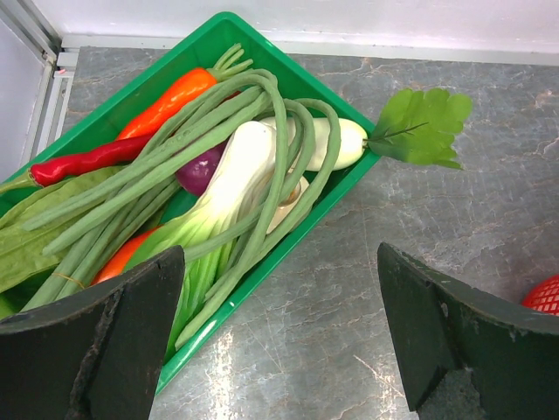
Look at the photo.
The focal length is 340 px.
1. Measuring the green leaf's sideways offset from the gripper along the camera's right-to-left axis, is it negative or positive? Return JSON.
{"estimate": "negative"}
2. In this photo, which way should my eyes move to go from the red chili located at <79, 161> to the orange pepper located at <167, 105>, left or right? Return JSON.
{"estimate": "right"}
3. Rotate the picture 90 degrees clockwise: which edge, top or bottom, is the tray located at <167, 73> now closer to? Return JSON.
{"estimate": "top"}
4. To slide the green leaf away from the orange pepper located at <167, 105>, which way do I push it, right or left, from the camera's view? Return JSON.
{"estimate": "right"}
